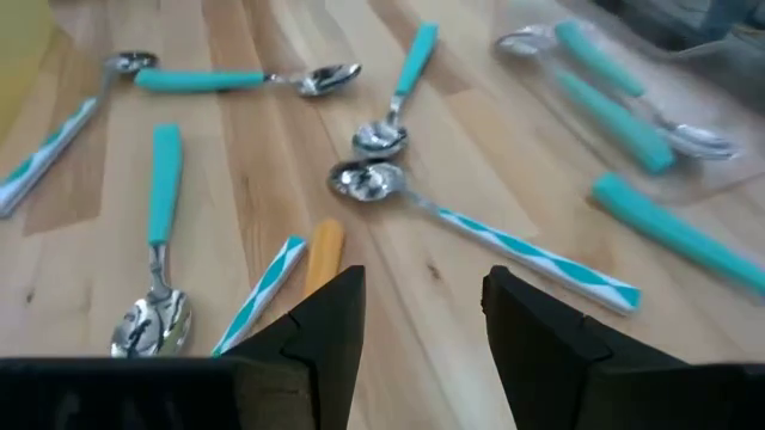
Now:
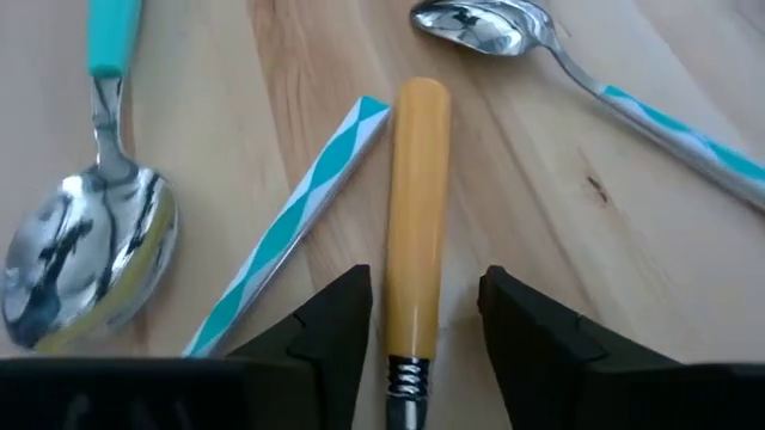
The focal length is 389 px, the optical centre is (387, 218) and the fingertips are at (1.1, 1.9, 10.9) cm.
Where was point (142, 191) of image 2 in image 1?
[174, 303]
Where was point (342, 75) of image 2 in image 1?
[284, 224]
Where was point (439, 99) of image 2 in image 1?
[336, 231]
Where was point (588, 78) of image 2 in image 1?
[429, 205]
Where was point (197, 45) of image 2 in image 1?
[205, 218]
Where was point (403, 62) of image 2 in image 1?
[321, 211]
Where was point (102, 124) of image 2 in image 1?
[154, 269]
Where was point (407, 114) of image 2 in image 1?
[316, 244]
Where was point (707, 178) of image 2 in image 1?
[505, 257]
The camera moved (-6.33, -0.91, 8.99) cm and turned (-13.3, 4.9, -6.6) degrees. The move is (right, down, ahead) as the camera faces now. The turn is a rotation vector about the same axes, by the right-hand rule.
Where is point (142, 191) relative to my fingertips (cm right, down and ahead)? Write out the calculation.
Same point in image 1: (174, 303)
Lens distortion: small, but the shift is too small to rely on once the turn is undone
Depth ≈ 9.8 cm
Right of the camera = (x - centre x) · depth / focal length = (142 - 387) · 9.8 / 389 = -6.2 cm
Down from the camera = (y - centre y) · depth / focal length = (191 - 218) · 9.8 / 389 = -0.7 cm
From the fingertips = (right, down, depth) - fingertips = (-6.2, -0.7, 9.8) - (1.1, 1.9, 10.9) = (-7.3, -2.6, -1.1) cm
Between the fingers? no
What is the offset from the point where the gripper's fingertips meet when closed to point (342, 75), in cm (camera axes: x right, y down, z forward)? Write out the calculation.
Same point in image 1: (284, 224)
Lens distortion: small
With the camera's turn undone = (284, 224) rotated by (13.3, -4.9, 6.6) degrees = (249, 117)
Parallax in x = 249 - 342 = -93 px
Pixels from centre = 249 - 387 = -138 px
Depth = (focal length · move right - pixels from centre · move ahead) / parallax = (389 · (-6.33) - (-138) · 8.99) / (-93) = (-2462.37 - (-1240.62)) / (-93) = -1221.75 / (-93) = 13.1 cm
Right of the camera = (x - centre x) · depth / focal length = (342 - 387) · 13.1 / 389 = -1.5 cm
Down from the camera = (y - centre y) · depth / focal length = (75 - 218) · 13.1 / 389 = -4.8 cm
From the fingertips = (right, down, depth) - fingertips = (-1.5, -4.8, 13.1) - (1.1, 1.9, 10.9) = (-2.6, -6.7, 2.2) cm
Between the fingers? no
